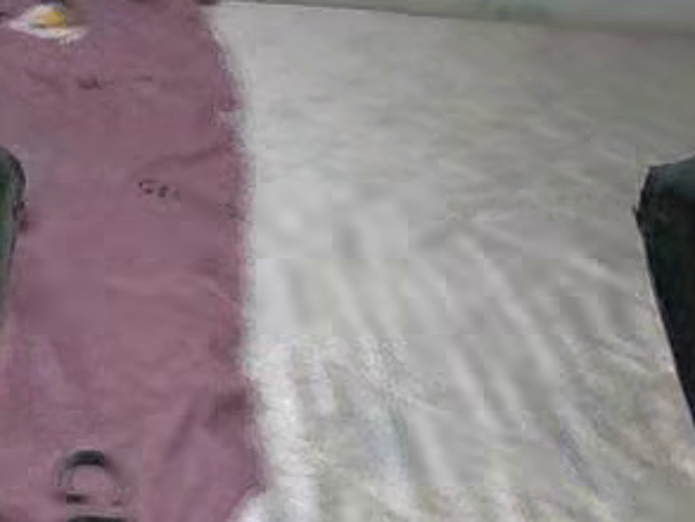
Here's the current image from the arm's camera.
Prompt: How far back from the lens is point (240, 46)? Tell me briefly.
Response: Around 51.6 in.

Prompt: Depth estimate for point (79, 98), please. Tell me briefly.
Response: 40.4 in, roughly.

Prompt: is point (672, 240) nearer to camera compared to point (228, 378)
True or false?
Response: True.

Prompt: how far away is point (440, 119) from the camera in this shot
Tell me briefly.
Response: Point (440, 119) sits about 47.2 in away.

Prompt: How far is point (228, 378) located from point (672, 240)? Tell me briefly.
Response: Roughly 23.9 in.

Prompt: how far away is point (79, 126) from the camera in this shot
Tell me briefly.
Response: Roughly 38.5 in.

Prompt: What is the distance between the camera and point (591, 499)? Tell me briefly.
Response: It's about 27.2 in away.

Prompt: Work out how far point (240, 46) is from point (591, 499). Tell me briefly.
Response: That's roughly 32.6 in.

